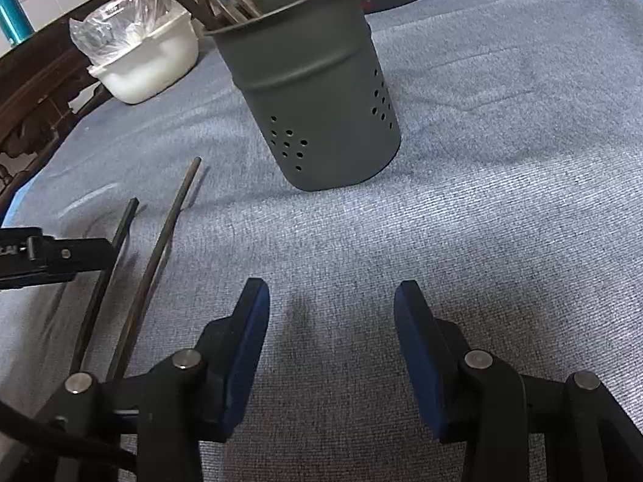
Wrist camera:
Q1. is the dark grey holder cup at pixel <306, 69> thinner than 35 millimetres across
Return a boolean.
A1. false

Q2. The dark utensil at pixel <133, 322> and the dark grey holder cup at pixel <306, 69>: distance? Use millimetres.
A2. approximately 156 millimetres

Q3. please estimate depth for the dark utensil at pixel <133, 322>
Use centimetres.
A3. approximately 17.2 centimetres

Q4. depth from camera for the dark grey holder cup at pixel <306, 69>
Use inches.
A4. approximately 6.0 inches

